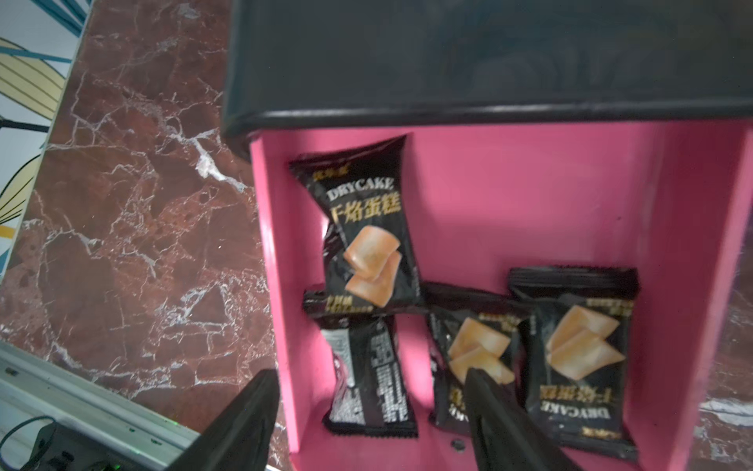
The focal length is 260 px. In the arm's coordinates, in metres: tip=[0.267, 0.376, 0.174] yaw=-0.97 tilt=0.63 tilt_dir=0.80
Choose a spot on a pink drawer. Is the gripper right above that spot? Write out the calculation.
Pink drawer: pixel (615, 193)
Where the gripper would land: (382, 353)
Offset right in the image ≈ 0.105 m
Offset up in the image ≈ 0.069 m
Image right, in the arm's axes = (cos(yaw), sin(yaw)) = (cos(-0.97), sin(-0.97)) = (0.565, -0.825)
Image up, in the arm's axes = (-sin(yaw), cos(yaw)) = (0.825, 0.565)
Move = offset right × image right + offset up × image up = 0.105 × (0.565, -0.825) + 0.069 × (0.825, 0.565) = (0.116, -0.048) m
Goal = tip + move = (0.267, 0.376) + (0.116, -0.048) = (0.383, 0.328) m
Length of the move = √(0.116² + (-0.048)²) = 0.126 m
Lined up (within 0.02 m)? 0.126 ≥ 0.02, so no
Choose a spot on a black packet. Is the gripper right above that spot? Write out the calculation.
Black packet: pixel (573, 391)
Where the gripper would land: (382, 353)
Offset right in the image ≈ 0.090 m
Offset up in the image ≈ -0.014 m
Image right, in the arm's axes = (cos(yaw), sin(yaw)) = (cos(-0.97), sin(-0.97)) = (0.565, -0.825)
Image up, in the arm's axes = (-sin(yaw), cos(yaw)) = (0.825, 0.565)
Move = offset right × image right + offset up × image up = 0.090 × (0.565, -0.825) + (-0.014) × (0.825, 0.565) = (0.039, -0.082) m
Goal = tip + move = (0.267, 0.376) + (0.039, -0.082) = (0.306, 0.294) m
Length of the move = √(0.039² + (-0.082)²) = 0.091 m
Lined up (within 0.02 m)? 0.091 ≥ 0.02, so no
